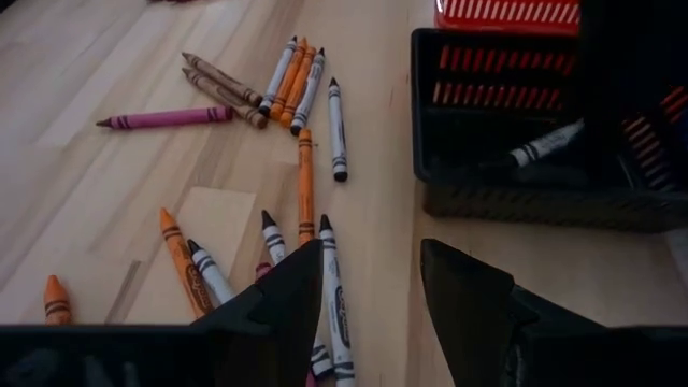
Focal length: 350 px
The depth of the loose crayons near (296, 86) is 25 centimetres.
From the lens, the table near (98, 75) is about 27 centimetres away.
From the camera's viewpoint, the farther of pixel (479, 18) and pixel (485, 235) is pixel (479, 18).
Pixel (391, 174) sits 22 centimetres from the camera.
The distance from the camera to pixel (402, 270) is 18 centimetres.
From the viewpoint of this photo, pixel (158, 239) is 19 centimetres away.
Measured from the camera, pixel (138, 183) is 21 centimetres away.
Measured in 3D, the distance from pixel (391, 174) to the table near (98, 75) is 24 centimetres.
